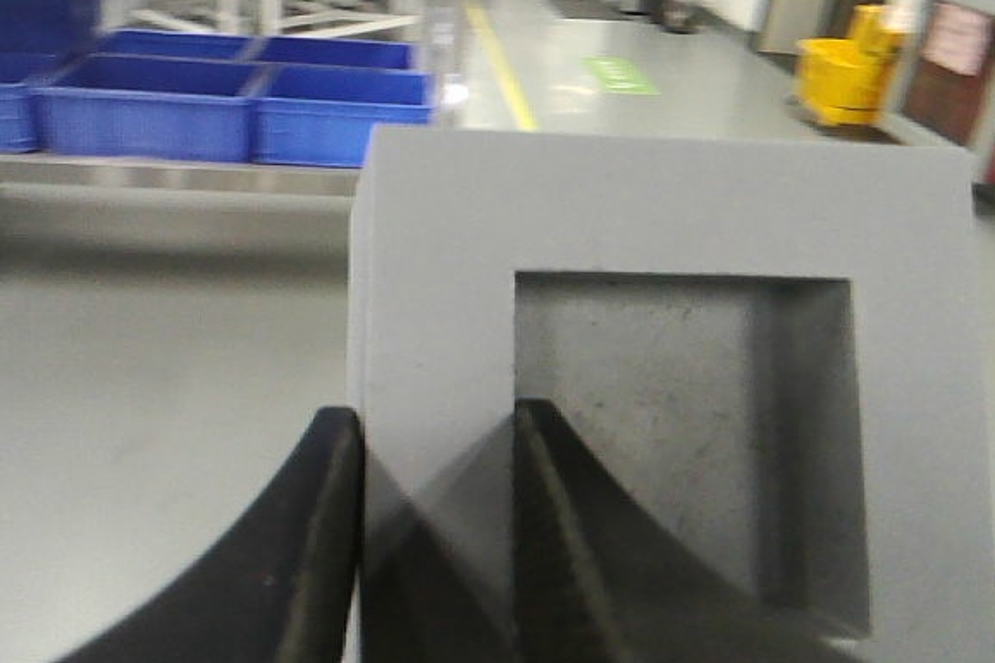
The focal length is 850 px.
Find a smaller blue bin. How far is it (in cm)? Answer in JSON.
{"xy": [147, 107], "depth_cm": 194.1}
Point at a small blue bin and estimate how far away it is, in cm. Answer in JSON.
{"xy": [319, 112], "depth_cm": 198.7}
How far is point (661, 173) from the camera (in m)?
0.122
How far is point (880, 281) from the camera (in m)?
0.122
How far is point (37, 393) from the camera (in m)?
1.790
